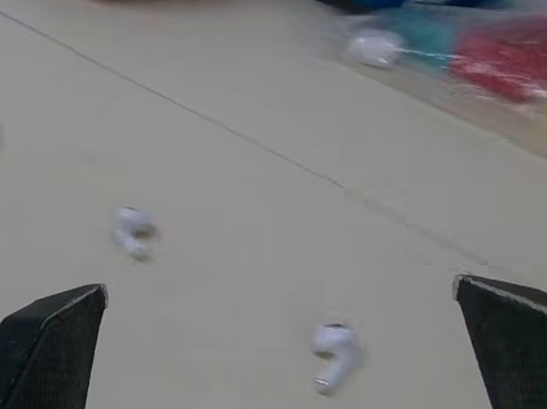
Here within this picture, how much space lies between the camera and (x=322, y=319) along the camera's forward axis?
0.710 ft

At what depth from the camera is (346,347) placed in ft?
0.673

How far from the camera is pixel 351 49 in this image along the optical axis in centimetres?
44.8

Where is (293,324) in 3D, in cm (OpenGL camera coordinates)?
(0.8, -5.1, -21.2)

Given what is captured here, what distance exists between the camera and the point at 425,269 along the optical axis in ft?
0.825

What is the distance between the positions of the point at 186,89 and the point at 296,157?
11.0 centimetres

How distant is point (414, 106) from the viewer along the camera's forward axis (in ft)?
1.311

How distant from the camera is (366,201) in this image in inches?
11.56

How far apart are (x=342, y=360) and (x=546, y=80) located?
30.2 cm

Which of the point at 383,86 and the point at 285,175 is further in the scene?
the point at 383,86

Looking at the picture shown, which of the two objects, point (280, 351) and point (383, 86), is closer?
point (280, 351)

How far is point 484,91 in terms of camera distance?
41.0cm

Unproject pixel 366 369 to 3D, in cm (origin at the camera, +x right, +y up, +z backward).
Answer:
(3.6, -6.5, -19.7)

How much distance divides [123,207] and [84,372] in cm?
18.0

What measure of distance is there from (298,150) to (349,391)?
0.573 ft

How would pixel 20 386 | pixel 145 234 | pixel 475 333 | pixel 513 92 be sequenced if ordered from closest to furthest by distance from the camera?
pixel 20 386 < pixel 475 333 < pixel 145 234 < pixel 513 92

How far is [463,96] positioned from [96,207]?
29.3cm

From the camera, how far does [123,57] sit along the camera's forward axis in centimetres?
40.6

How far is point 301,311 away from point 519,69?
0.298 m

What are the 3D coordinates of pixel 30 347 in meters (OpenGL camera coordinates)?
(-0.034, -0.020, -0.066)

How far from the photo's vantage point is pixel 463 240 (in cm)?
27.5

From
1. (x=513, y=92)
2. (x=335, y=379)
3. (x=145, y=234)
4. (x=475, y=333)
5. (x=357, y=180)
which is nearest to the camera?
(x=475, y=333)

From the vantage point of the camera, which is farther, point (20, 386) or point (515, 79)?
point (515, 79)
